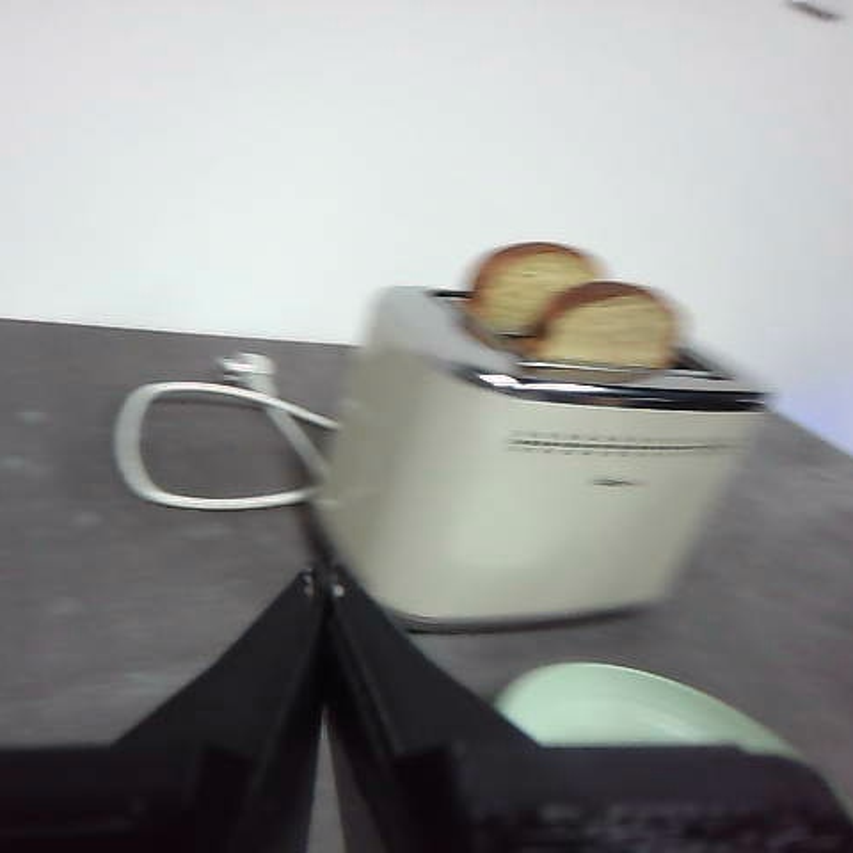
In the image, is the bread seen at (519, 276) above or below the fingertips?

above

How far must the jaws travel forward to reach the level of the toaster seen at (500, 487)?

approx. 28.7 centimetres

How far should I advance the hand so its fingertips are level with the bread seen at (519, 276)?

approx. 39.2 centimetres

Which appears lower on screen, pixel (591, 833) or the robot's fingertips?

pixel (591, 833)

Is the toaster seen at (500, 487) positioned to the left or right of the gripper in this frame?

right

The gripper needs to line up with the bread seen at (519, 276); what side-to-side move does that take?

right: 12.4 centimetres

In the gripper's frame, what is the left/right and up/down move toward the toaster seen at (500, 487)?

right: 9.8 centimetres, then down: 11.4 centimetres

